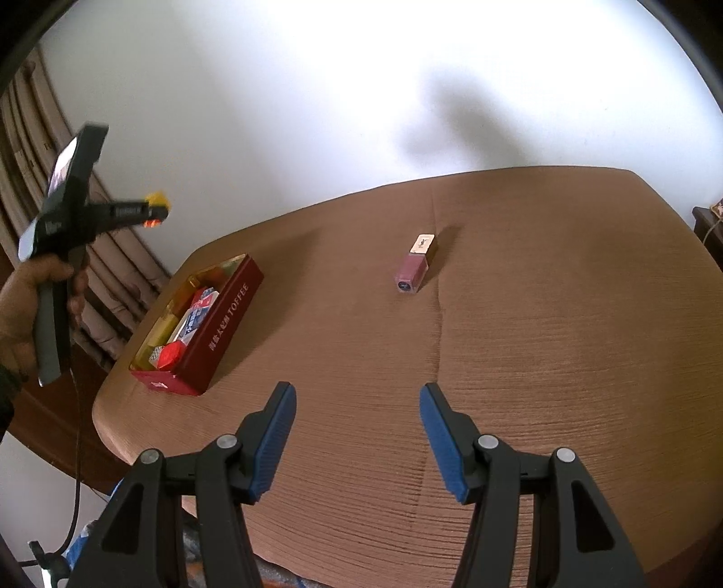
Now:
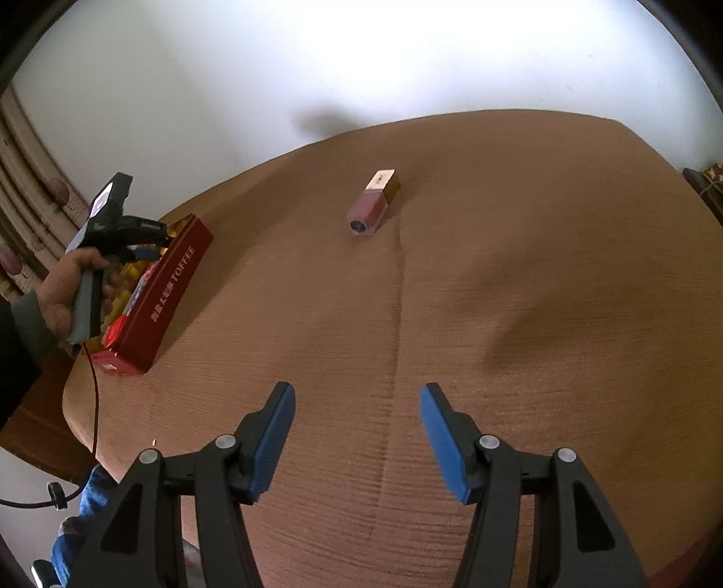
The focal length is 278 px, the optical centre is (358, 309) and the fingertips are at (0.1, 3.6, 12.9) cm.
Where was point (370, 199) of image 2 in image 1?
[414, 262]
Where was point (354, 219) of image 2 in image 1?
[401, 279]
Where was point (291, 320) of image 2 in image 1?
[344, 362]
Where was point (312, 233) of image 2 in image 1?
[361, 287]
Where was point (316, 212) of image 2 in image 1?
[365, 267]
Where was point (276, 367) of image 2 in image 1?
[329, 399]
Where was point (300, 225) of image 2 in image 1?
[350, 278]
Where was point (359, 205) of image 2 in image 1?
[405, 267]
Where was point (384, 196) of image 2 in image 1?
[426, 259]
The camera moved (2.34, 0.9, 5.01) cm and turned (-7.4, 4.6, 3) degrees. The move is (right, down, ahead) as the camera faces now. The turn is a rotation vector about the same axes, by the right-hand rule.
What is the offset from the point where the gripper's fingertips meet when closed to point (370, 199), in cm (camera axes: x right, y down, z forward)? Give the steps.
In image 1: (414, 262)
Lens distortion: too large to triangulate
Estimated depth ≈ 25.2 cm
Right of the camera ≈ 1.1 cm
Down from the camera ≈ -10.6 cm
Offset = (right, down, depth) − fingertips = (1.1, -10.6, 25.2) − (0.1, 3.6, 12.9) = (1.0, -14.2, 12.3) cm
Would the fingertips close on that exact spot? no
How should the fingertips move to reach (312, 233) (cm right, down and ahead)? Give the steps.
In image 1: (361, 287)
Lens distortion: too large to triangulate
Estimated depth ≈ 28.6 cm
Right of the camera ≈ -5.0 cm
Down from the camera ≈ -8.1 cm
Offset = (right, down, depth) − fingertips = (-5.0, -8.1, 28.6) − (0.1, 3.6, 12.9) = (-5.1, -11.7, 15.7) cm
Would the fingertips close on that exact spot? no
